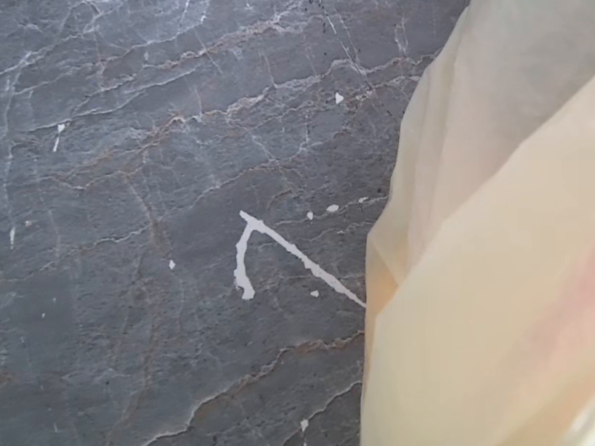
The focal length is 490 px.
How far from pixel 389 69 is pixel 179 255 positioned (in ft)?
0.293

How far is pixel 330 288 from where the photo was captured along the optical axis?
15.6cm

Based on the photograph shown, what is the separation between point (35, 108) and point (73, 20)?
1.23 inches

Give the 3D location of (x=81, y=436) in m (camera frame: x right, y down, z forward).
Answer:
(-0.059, 0.058, 0.163)

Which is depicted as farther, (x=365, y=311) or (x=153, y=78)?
(x=153, y=78)

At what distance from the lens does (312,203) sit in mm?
162

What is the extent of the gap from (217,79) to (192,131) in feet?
0.061

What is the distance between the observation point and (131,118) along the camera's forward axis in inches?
7.05

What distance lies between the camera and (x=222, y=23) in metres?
0.180

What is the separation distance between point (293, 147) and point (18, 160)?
0.088 metres

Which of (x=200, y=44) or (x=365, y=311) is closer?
(x=365, y=311)

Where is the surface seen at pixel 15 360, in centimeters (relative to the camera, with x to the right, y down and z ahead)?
(-8.0, 3.8, 17.1)

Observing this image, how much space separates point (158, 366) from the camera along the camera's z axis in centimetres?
16.3

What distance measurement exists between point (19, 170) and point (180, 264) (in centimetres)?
6.0

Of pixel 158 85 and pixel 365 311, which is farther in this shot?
pixel 158 85

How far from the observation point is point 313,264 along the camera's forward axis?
159 millimetres

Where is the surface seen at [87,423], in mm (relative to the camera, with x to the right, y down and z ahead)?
(-58, 55, 164)

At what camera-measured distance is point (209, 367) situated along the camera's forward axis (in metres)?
0.160

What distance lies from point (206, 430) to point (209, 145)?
8.3cm

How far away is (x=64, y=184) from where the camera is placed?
179mm

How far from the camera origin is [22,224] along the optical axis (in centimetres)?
17.9
